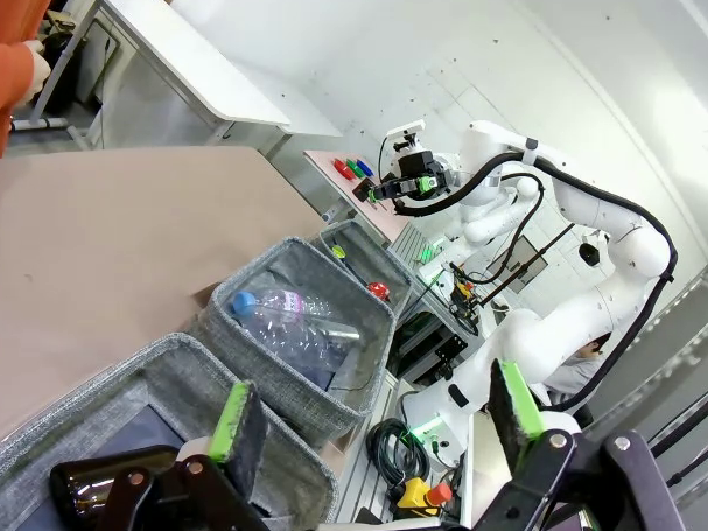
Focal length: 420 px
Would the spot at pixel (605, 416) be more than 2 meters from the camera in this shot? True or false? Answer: true
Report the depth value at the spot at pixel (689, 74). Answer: 2.09 meters
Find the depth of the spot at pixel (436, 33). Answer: 2.85 meters
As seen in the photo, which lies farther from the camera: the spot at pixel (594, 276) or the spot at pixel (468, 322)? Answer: the spot at pixel (594, 276)
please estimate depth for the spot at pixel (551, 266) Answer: 3.03 meters
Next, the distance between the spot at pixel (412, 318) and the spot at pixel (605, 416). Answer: 2.03 meters
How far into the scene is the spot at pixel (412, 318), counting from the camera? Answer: 2.43 meters
